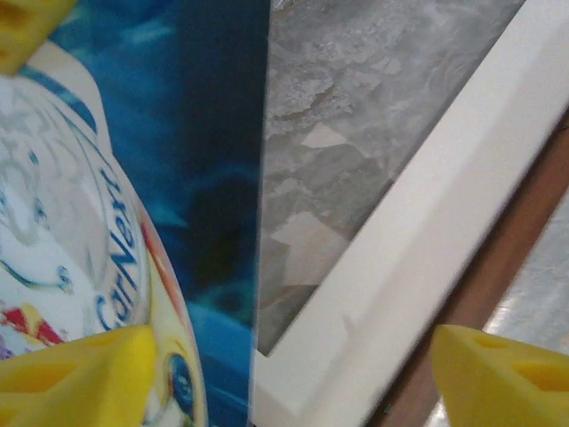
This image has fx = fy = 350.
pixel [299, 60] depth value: 0.198 m
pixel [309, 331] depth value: 0.162 m
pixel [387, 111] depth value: 0.190 m
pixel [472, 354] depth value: 0.075 m
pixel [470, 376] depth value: 0.075 m
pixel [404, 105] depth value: 0.191 m
